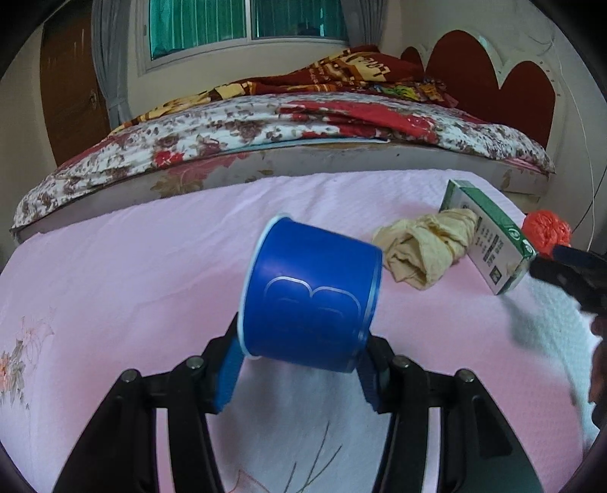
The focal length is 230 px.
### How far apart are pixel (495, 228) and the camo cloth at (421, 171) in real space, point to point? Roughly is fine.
No camo cloth in view

